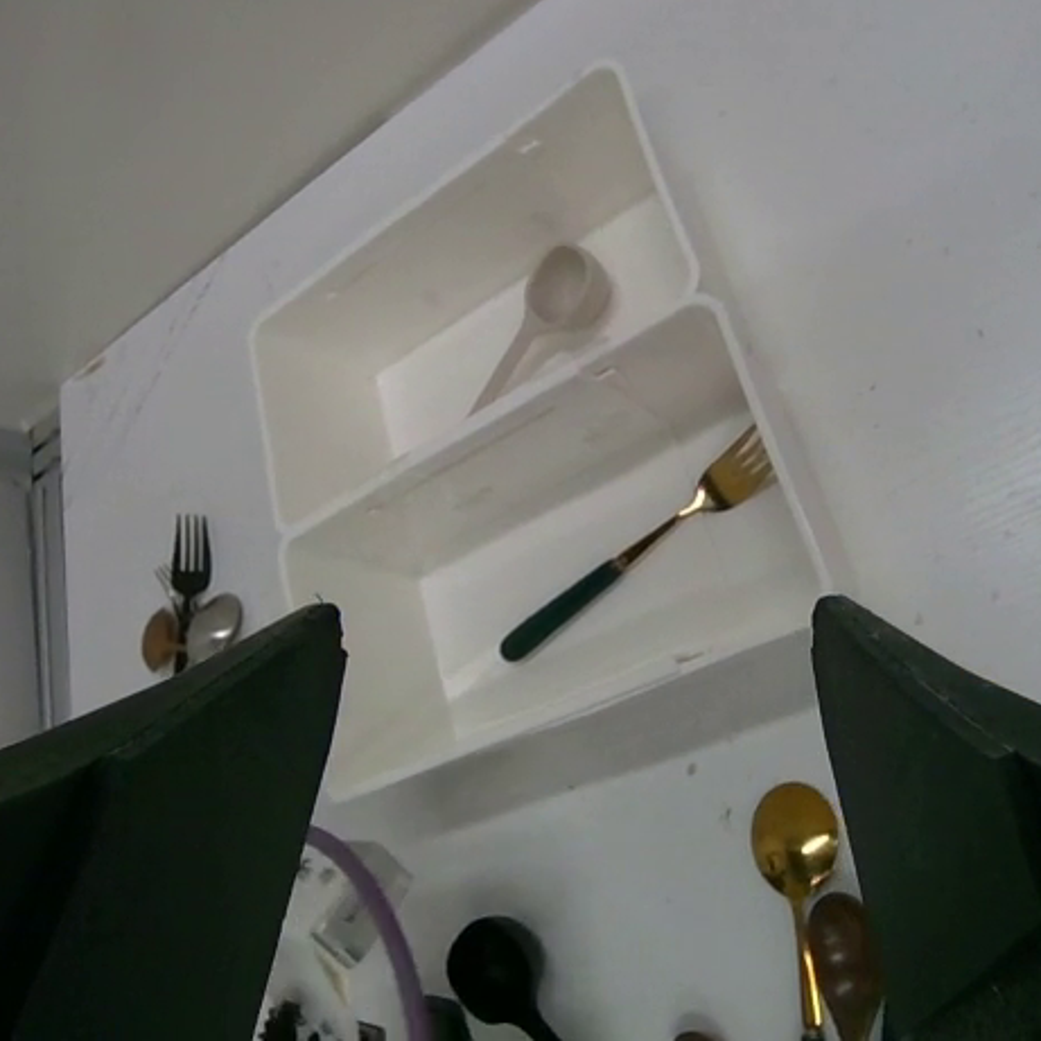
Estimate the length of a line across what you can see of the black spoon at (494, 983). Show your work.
Real size ≈ 4.3 cm
Edges: (455, 991), (539, 975)
Size in the image = √((539 − 455)² + (991 − 975)²) = 86 px
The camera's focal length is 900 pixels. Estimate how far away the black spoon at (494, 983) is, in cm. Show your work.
Distance = focal length × real size ÷ size in the image = 900 × 4.3 ÷ 86 = 45.0 cm
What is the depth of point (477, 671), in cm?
49.7
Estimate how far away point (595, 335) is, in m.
0.499
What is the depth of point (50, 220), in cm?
64.2
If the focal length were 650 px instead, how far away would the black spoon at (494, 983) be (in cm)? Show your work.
Distance = focal length × real size ÷ size in the image = 650 × 4.3 ÷ 86 = 32.5 cm
